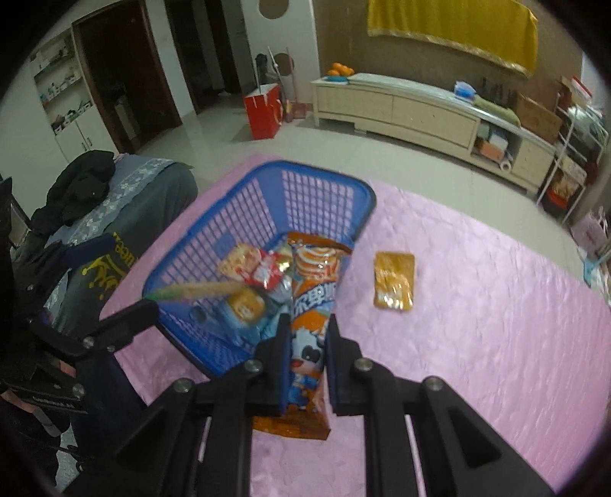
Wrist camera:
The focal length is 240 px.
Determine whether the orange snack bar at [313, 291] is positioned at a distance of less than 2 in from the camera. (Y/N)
N

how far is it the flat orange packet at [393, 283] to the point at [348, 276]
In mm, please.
68 mm

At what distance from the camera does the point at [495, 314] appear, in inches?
10.6 in

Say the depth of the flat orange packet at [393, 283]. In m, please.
0.317 m

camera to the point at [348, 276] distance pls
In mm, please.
340 mm

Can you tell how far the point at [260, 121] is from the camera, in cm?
139.8 cm

